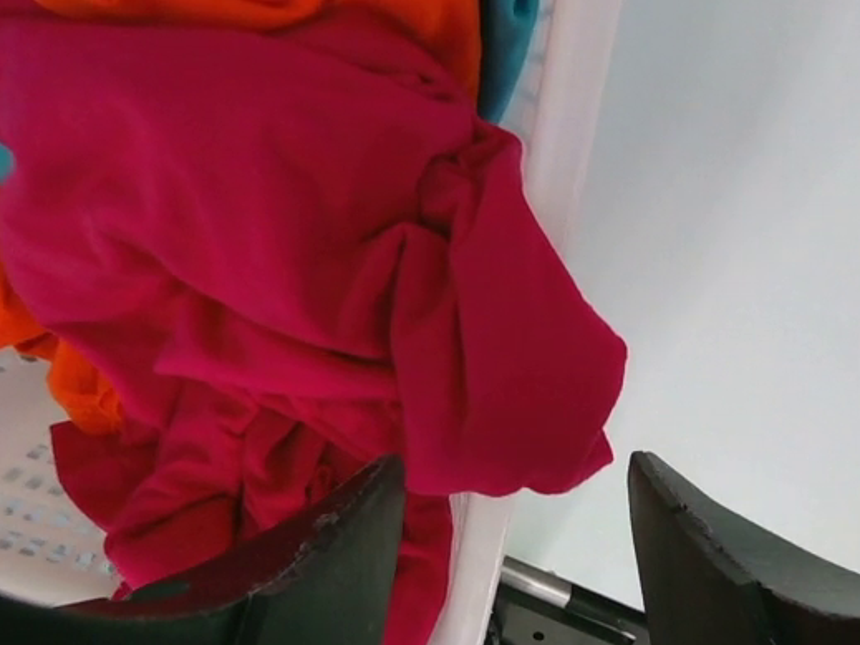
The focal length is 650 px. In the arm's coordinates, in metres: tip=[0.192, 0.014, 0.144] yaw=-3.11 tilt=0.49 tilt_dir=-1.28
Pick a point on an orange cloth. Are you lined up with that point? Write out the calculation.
Orange cloth: pixel (438, 15)
Going straight down, the gripper lands at: (522, 436)
Gap right in the picture ≈ -0.027 m
Gap up in the picture ≈ 0.097 m
Picture right, in the arm's axes = (cos(yaw), sin(yaw)) = (cos(-3.11), sin(-3.11)) = (-1.000, -0.032)
Picture up, in the arm's axes = (-sin(yaw), cos(yaw)) = (0.032, -1.000)
Move = gap right × picture right + gap up × picture up = -0.027 × (-1.000, -0.032) + 0.097 × (0.032, -1.000) = (0.030, -0.096) m
Goal = tip + move = (0.192, 0.014) + (0.030, -0.096) = (0.222, -0.082) m
Distance to move = √(0.030² + (-0.096)²) = 0.101 m
Lined up (within 0.02 m)? 0.101 ≥ 0.02, so no
